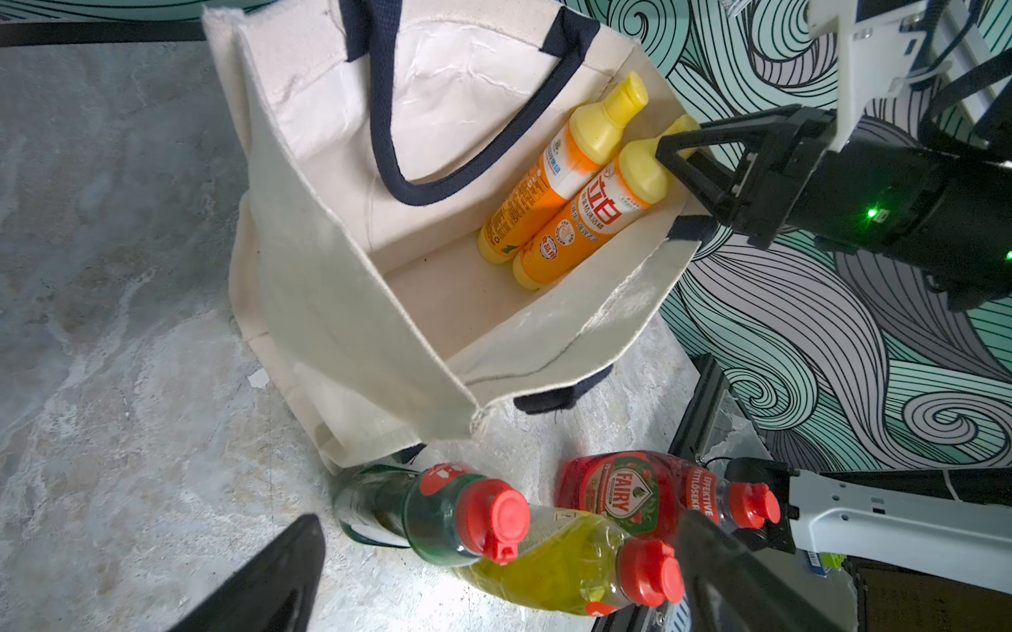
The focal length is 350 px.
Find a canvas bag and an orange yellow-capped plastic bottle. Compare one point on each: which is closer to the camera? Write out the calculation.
Canvas bag: at (395, 334), depth ≈ 12.3 cm
Orange yellow-capped plastic bottle: at (581, 148), depth ≈ 32.3 cm
Depths: 12.3 < 32.3
Closer to the camera: canvas bag
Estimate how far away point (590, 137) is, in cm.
31.7
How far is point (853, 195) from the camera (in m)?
0.217
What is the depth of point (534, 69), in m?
0.275
